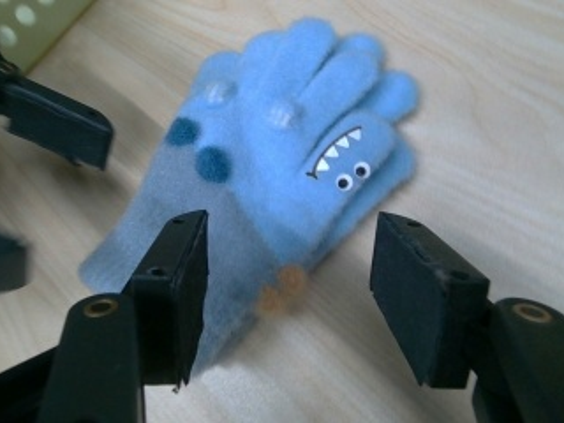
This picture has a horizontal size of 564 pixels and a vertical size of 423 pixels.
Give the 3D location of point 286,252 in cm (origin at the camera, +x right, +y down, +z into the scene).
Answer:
(0.1, 1.4, 13.1)

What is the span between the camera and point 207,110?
14.6 centimetres

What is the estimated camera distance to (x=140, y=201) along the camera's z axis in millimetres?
129

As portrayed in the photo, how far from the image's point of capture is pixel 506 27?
0.488ft

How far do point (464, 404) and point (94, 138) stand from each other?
0.152 meters

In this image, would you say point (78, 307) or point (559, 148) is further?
point (559, 148)

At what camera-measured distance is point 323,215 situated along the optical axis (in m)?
0.133

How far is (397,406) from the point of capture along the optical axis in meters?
0.121

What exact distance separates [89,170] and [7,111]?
0.047m

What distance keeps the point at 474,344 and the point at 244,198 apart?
0.296ft

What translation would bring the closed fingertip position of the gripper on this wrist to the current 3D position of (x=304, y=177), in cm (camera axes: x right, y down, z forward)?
(0.7, -1.9, 2.7)

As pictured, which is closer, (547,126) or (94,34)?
(547,126)

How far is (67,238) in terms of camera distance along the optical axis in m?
0.171

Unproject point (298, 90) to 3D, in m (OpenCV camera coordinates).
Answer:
(0.006, -0.046, 0.145)

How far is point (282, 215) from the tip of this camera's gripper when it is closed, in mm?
24

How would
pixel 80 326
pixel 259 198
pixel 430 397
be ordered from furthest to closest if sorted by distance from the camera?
pixel 259 198, pixel 430 397, pixel 80 326

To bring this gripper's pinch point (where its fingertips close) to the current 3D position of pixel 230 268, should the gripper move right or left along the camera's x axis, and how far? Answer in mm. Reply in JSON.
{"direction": "left", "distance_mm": 18}

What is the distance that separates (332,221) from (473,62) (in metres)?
0.082

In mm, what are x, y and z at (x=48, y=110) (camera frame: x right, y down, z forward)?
(-87, -38, 135)

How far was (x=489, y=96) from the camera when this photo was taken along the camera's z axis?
0.143m

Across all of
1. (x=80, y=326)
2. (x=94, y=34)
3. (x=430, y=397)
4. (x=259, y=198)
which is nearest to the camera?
(x=80, y=326)

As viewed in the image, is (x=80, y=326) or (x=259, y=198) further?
(x=259, y=198)

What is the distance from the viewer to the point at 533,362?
0.185ft

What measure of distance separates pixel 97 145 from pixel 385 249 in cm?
11.4

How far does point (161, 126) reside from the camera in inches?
6.95

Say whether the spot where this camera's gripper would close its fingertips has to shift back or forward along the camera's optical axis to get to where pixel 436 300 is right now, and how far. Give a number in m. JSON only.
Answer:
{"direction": "back", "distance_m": 0.039}

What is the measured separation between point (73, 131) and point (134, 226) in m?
0.052
